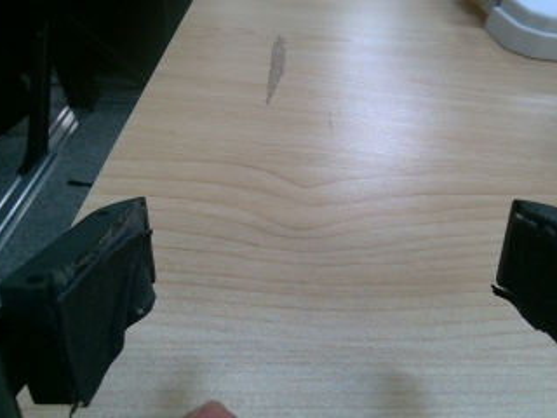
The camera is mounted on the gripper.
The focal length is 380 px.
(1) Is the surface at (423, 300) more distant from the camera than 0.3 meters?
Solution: no
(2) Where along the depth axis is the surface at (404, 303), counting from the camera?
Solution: 12.8 centimeters
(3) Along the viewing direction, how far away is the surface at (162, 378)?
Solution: 10.7 centimeters
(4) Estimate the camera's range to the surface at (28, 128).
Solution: 87.0 centimeters
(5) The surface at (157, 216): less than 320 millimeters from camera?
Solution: yes
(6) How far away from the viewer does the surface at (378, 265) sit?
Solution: 13.8 centimeters
